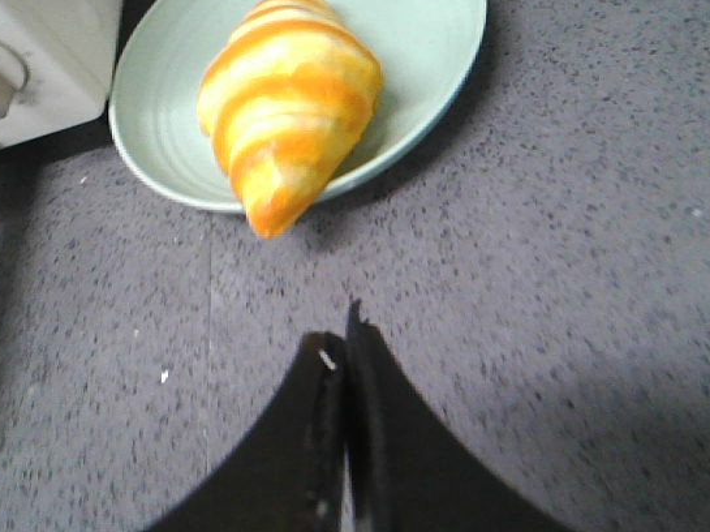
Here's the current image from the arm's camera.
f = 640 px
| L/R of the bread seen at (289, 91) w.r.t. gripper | left |
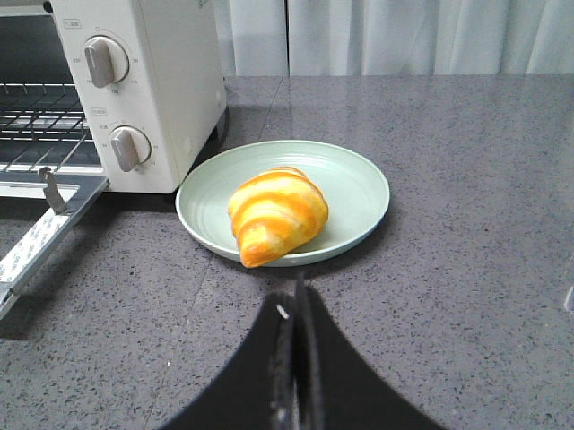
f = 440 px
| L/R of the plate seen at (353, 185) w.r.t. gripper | right |
